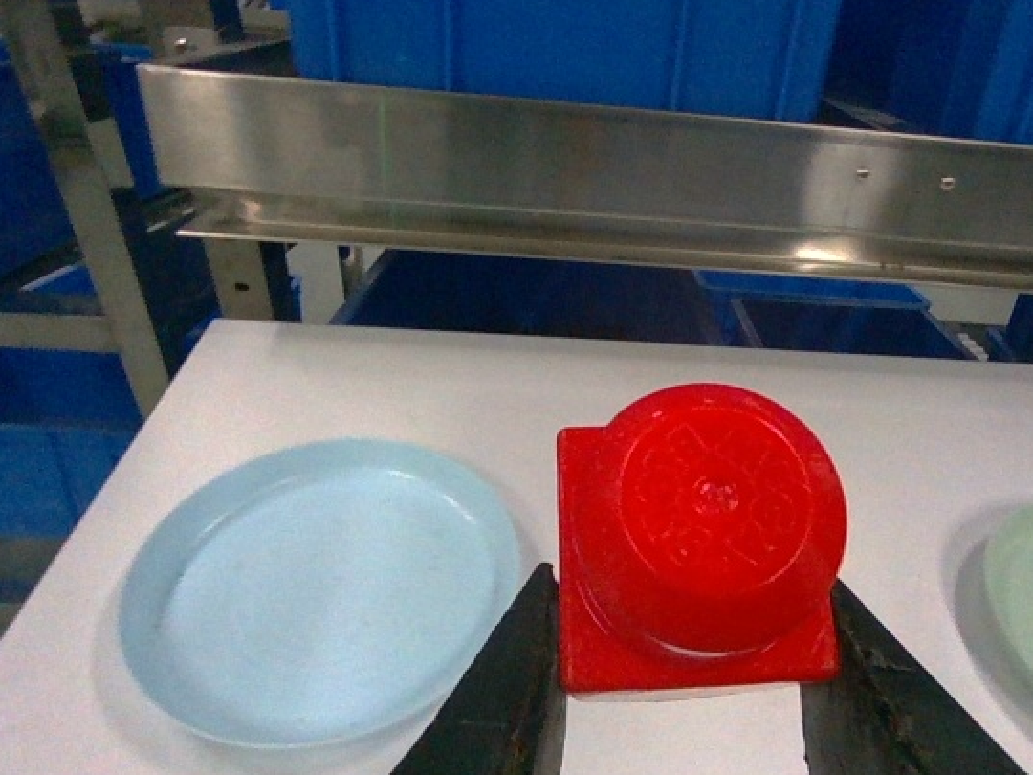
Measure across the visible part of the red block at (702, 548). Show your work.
Real size ~ 3.3 cm
Edges: (698, 383), (706, 685)
Size in pixels = sqrt((706 - 698)**2 + (685 - 383)**2) = 302 px
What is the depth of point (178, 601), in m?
0.365
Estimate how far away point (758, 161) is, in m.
0.469
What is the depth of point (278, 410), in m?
0.483
